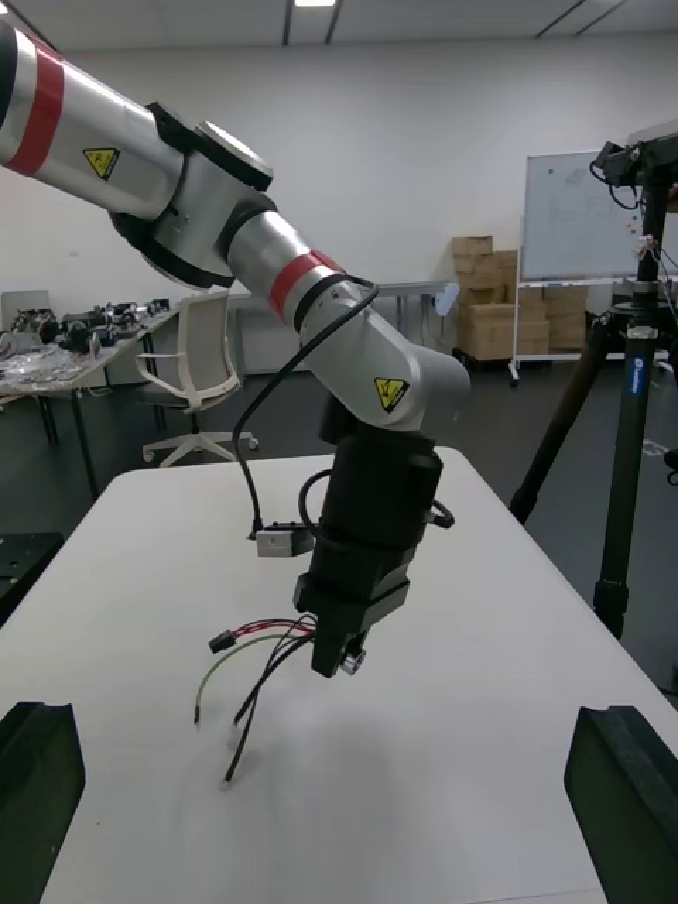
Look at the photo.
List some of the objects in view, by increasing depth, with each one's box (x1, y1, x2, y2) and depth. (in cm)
1. black tripod: [510, 178, 678, 638], 89.9 cm
2. beige office chair: [137, 291, 240, 468], 287.1 cm
3. whiteboard: [521, 151, 678, 281], 405.2 cm
4. brown cardboard box: [520, 288, 544, 307], 443.6 cm
5. brown cardboard box: [518, 302, 547, 325], 447.0 cm
6. brown cardboard box: [544, 287, 589, 318], 450.4 cm
7. brown cardboard box: [494, 250, 518, 270], 451.2 cm
8. brown cardboard box: [453, 254, 500, 274], 452.2 cm
9. brown cardboard box: [517, 321, 549, 355], 452.8 cm
10. brown cardboard box: [451, 236, 493, 256], 454.2 cm
11. brown cardboard box: [458, 319, 513, 362], 455.5 cm
12. brown cardboard box: [458, 270, 504, 290], 456.9 cm
13. brown cardboard box: [548, 312, 586, 350], 458.1 cm
14. brown cardboard box: [458, 285, 506, 307], 464.0 cm

